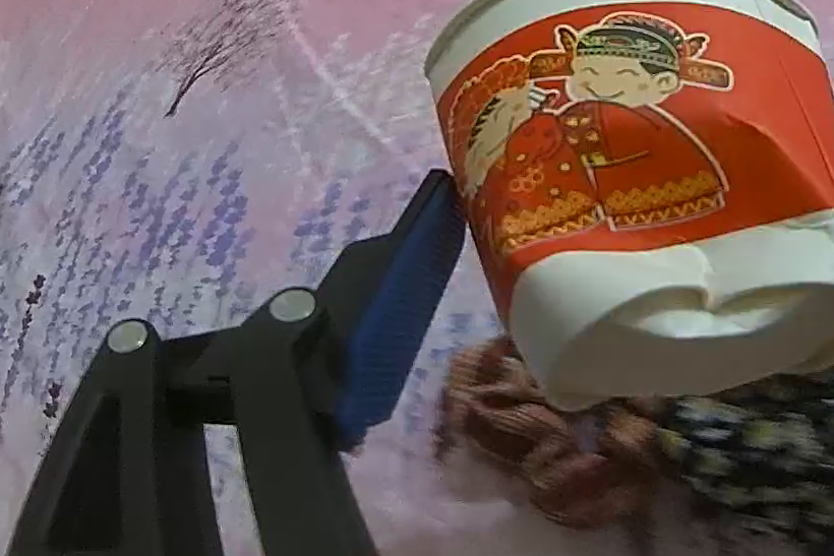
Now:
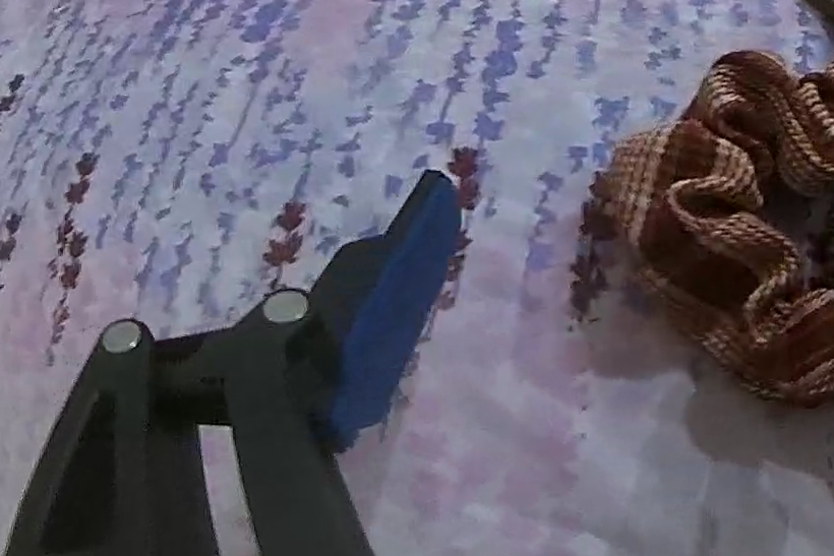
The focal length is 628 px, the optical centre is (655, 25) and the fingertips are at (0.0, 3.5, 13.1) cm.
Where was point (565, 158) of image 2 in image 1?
[429, 357]
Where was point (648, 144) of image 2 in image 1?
[464, 358]
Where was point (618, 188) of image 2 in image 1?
[449, 386]
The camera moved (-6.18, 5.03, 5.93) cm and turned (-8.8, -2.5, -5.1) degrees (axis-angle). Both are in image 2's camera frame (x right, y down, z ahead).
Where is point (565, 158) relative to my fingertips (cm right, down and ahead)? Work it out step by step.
Same point in image 1: (429, 357)
Lens distortion: too large to triangulate
Depth by eye ≈ 16.2 cm
Right of the camera = (x − centre x) × depth / focal length = (565 − 655) × 16.2 / 628 = -2.3 cm
Down from the camera = (y − centre y) × depth / focal length = (158 − 25) × 16.2 / 628 = 3.4 cm
Offset = (right, down, depth) − fingertips = (-2.3, 3.4, 16.2) − (0.0, 3.5, 13.1) = (-2.3, -0.1, 3.1) cm
Would closing now pinch that exact spot? no
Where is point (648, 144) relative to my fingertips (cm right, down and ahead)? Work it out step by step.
Same point in image 1: (464, 358)
Lens distortion: too large to triangulate
Depth by eye ≈ 14.1 cm
Right of the camera = (x − centre x) × depth / focal length = (648 − 655) × 14.1 / 628 = -0.2 cm
Down from the camera = (y − centre y) × depth / focal length = (144 − 25) × 14.1 / 628 = 2.7 cm
Offset = (right, down, depth) − fingertips = (-0.2, 2.7, 14.1) − (0.0, 3.5, 13.1) = (-0.2, -0.8, 1.0) cm
Would closing now pinch that exact spot? maybe
